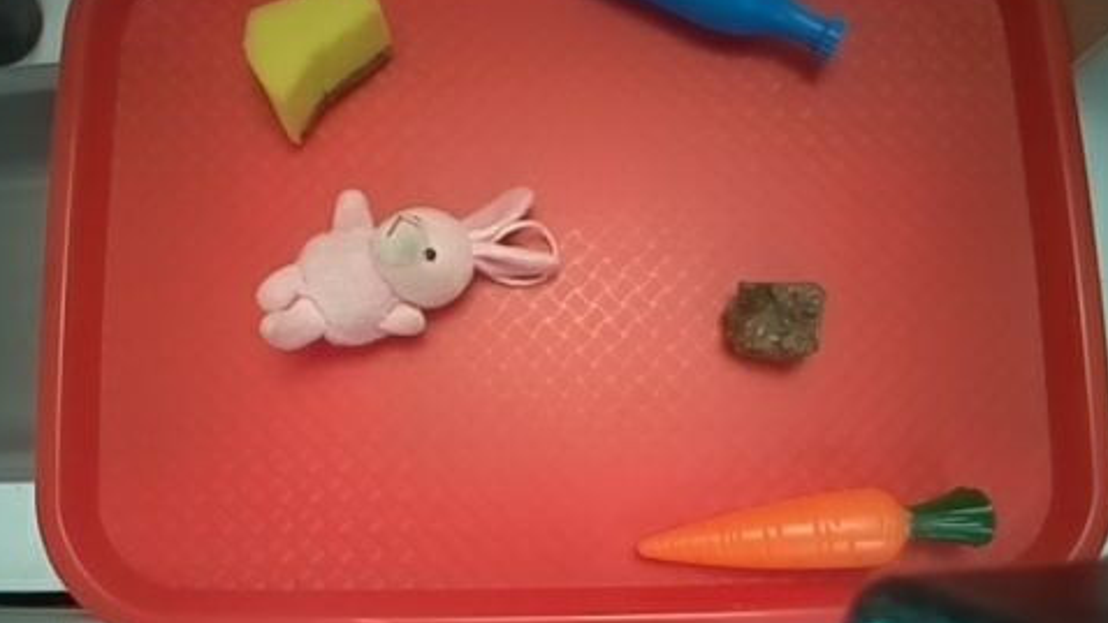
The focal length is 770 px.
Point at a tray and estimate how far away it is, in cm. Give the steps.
Location: (450, 487)
Edges: (49, 264), (1092, 264)
Span in pixels = 1092 - 49 = 1043 px
Real span ≈ 40.4 cm
Depth = focal length × real span / span in pixels = 770 × 40.4 / 1043 = 29.8 cm
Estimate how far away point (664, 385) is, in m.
0.29
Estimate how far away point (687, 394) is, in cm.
29.4
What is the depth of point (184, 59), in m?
0.30
